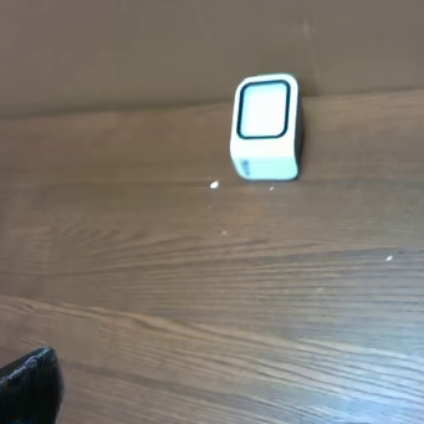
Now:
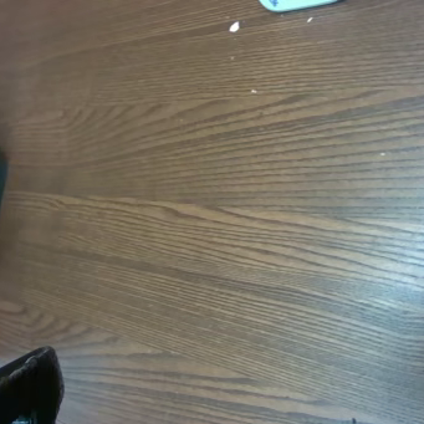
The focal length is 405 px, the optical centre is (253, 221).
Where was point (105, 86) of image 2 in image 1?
[96, 213]
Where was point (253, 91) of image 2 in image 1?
[223, 232]
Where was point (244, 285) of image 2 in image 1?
[200, 392]
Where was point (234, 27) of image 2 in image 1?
[214, 185]
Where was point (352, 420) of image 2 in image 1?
out of view
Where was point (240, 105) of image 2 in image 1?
[212, 241]
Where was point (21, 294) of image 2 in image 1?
out of view
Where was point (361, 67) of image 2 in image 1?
[306, 226]
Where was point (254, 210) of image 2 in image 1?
[215, 326]
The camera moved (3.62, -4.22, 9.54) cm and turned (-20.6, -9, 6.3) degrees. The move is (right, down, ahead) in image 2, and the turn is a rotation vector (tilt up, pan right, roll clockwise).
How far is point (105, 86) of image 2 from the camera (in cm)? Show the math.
Match in image 1: (96, 213)
Lens distortion: small
With the camera's turn undone = (96, 213) rotated by (20.6, 9, -6.3) degrees = (150, 79)
Shift in x = 150 − 105 = 45 px
Pixels from centre = 150 − 253 = -103 px
Depth = (focal length × move right − pixels from centre × move ahead) / shift = (405 × 3.62 − (-103) × 9.54) / 45 = (1466.1 − (-982.62)) / 45 = 2448.72 / 45 = 54.4 cm
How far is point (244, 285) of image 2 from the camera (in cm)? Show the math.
Match in image 1: (200, 392)
Lens distortion: small
With the camera's turn undone = (200, 392) rotated by (20.6, 9, -6.3) degrees = (276, 238)
Shift in y = 238 − 285 = -47 px
Pixels from centre = 238 − 221 = 17 px
Depth = (focal length × move down − pixels from centre × move ahead) / shift = (405 × (-4.22) − 17 × 9.54) / (-47) = (-1709.1 − 162.18) / (-47) = -1871.28 / (-47) = 39.8 cm
